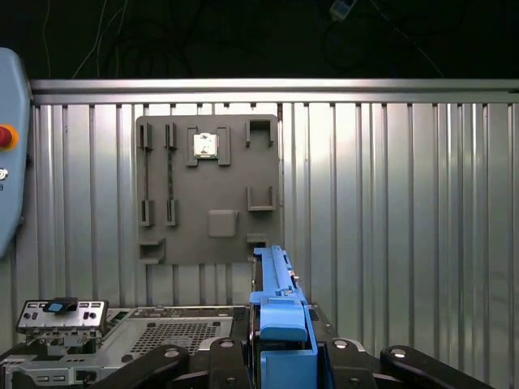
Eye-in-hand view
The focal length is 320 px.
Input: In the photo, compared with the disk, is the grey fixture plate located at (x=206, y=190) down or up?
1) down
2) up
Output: 2)
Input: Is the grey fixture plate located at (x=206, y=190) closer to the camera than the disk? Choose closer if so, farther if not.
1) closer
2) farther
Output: 2)
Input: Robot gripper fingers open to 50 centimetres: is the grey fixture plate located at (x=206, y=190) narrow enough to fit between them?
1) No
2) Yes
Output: 2)
